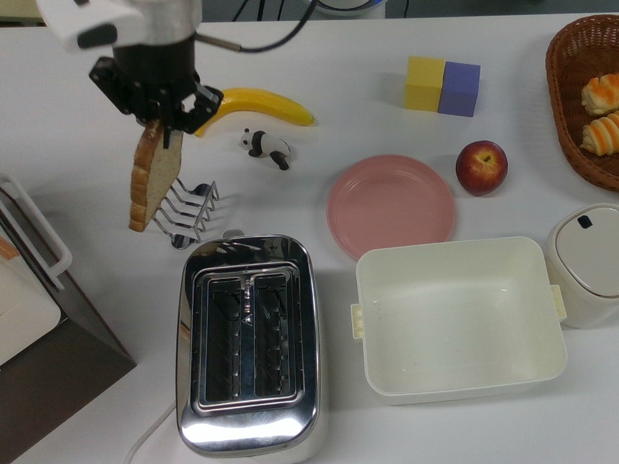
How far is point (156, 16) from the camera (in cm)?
49.2
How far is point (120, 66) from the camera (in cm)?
55.4
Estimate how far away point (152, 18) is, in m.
0.492
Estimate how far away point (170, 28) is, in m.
0.508
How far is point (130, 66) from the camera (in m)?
0.546
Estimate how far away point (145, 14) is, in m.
0.488
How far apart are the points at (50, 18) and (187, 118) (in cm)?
18.4
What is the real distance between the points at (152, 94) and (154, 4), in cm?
14.4
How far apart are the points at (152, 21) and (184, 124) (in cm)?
15.6
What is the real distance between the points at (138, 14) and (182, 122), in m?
0.171
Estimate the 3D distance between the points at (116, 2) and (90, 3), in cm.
2.1
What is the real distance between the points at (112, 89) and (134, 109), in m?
0.033
